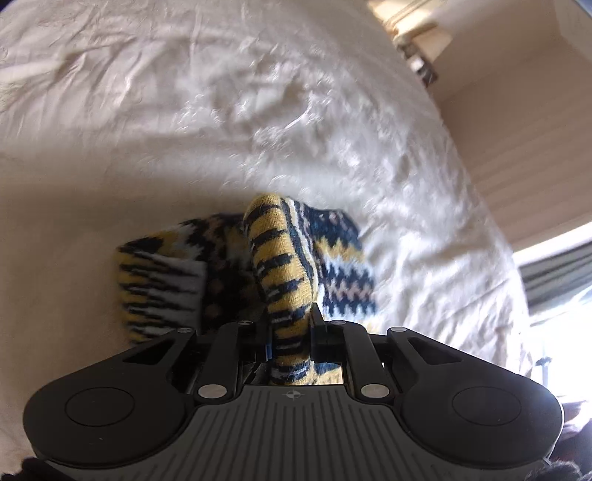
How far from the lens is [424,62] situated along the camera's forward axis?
1.344 m

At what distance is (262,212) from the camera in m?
0.140

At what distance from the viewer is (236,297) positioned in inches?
7.57

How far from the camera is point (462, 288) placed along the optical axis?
500 mm

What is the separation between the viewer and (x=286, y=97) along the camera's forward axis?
353 millimetres

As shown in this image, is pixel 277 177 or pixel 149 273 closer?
pixel 149 273

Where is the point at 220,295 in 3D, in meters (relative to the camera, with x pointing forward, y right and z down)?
(0.187, -0.053, 0.034)

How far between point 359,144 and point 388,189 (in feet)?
0.301

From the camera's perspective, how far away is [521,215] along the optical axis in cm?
118.0

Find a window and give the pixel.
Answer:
(568, 336)

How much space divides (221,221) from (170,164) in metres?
0.070

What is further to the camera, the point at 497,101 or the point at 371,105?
the point at 497,101

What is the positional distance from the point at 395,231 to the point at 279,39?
0.407 metres

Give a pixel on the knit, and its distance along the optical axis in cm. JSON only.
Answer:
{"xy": [285, 259], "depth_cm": 13.1}

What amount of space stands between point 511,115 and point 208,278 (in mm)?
2098

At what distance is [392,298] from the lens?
36.5 cm

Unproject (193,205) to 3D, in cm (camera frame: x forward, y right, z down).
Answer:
(21.6, -8.5, -3.4)

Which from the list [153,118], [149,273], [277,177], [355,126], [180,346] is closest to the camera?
[180,346]

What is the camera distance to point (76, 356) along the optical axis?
0.423 feet
